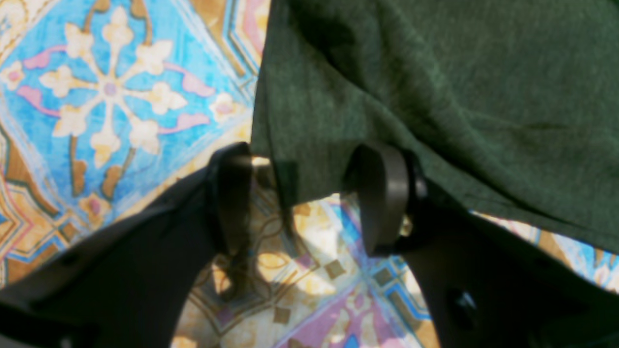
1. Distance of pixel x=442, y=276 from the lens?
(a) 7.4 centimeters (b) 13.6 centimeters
a
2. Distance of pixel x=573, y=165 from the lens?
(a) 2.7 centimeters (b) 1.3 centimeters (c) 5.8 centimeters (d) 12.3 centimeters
d
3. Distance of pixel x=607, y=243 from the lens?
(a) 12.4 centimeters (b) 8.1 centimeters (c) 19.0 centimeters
a
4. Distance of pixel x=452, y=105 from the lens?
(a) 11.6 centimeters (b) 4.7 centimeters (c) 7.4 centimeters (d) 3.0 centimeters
a
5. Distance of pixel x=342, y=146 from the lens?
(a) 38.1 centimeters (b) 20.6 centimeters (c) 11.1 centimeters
c
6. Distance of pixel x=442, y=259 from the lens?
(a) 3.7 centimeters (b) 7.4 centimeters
b
